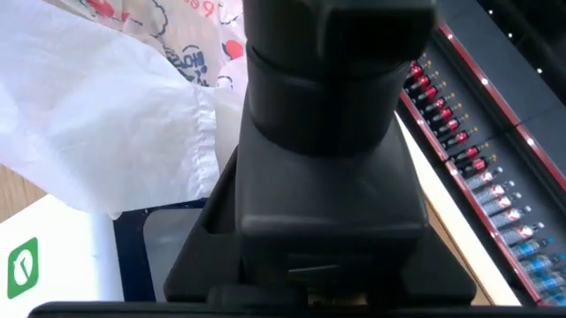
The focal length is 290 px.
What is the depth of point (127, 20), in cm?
28.8
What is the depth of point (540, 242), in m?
0.932
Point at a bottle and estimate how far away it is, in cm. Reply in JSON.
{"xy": [519, 233], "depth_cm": 95.1}
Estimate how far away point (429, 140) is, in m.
1.151
